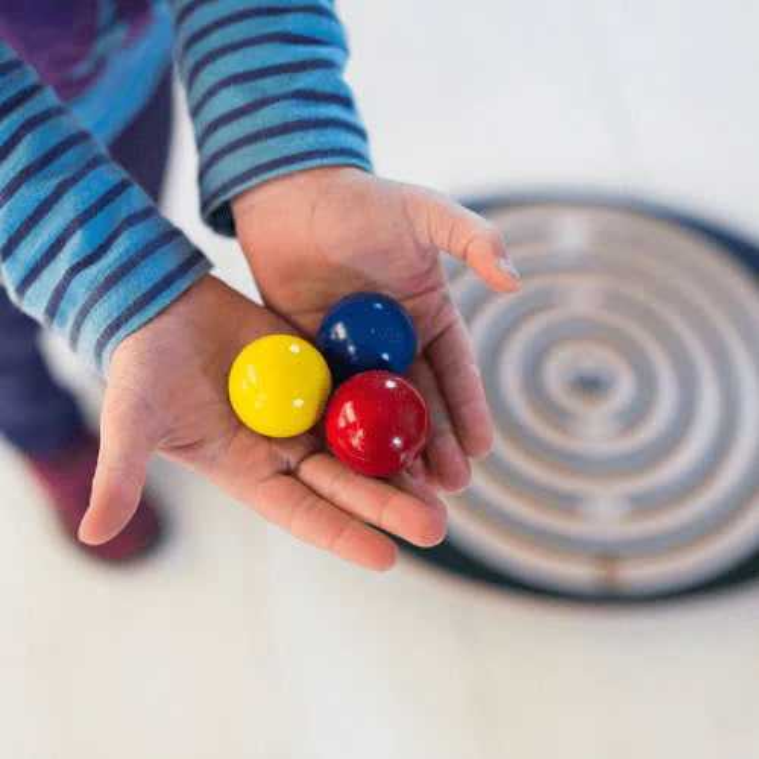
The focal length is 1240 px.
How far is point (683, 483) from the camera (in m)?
0.454
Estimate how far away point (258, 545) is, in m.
0.461
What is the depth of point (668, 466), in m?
0.457
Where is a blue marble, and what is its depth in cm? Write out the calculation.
Pixel: (366, 336)
Edges: (316, 343), (415, 331)
Span in the image = √((415 - 316)² + (343 - 331)²) = 100 px
Real span ≈ 3.0 cm
Distance from the camera = focal length · real span / span in the image = 1240 · 3.0 / 100 = 37.2 cm
